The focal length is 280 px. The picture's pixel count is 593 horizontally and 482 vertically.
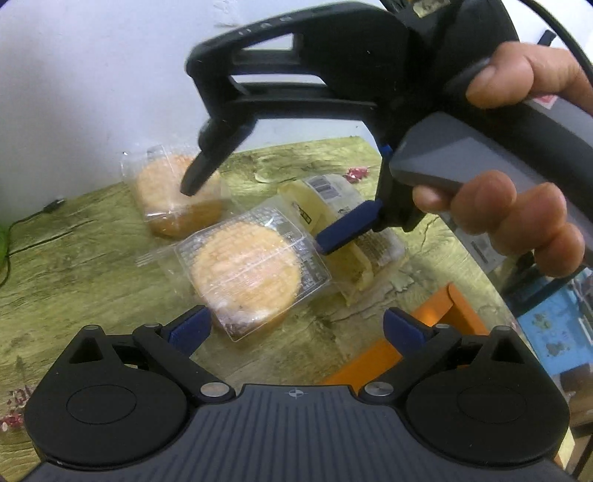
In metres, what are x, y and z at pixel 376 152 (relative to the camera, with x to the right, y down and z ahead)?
(0.113, -0.131, 0.375)

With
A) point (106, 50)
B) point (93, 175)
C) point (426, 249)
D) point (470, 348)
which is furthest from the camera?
point (426, 249)

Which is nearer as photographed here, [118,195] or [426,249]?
[118,195]

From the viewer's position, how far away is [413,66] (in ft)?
0.296

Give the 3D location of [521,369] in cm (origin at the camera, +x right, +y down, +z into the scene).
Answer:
(6.5, 3.6, 5.4)

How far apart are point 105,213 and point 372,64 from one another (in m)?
0.240

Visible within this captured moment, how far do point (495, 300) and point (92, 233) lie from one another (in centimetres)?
42.5

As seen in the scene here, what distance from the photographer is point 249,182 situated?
0.272 metres

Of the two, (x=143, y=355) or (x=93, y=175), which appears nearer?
(x=143, y=355)

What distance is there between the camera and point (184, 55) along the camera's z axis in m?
0.184

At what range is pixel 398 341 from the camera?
0.116m

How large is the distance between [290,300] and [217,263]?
0.168 feet

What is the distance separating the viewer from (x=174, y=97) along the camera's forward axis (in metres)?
0.211

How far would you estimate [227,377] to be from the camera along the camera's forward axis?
16.2cm

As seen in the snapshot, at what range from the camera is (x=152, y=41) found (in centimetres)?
15.6

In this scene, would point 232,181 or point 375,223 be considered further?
point 232,181

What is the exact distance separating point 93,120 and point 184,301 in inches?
7.06

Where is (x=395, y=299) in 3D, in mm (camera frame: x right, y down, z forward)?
(86, 50, 231)

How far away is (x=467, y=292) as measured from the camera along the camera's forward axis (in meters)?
0.258

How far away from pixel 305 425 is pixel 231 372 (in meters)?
0.132

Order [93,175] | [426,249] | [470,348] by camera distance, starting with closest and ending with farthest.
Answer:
1. [470,348]
2. [93,175]
3. [426,249]

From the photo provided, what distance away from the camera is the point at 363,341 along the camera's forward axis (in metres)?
0.201

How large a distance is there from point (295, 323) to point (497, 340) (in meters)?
0.146
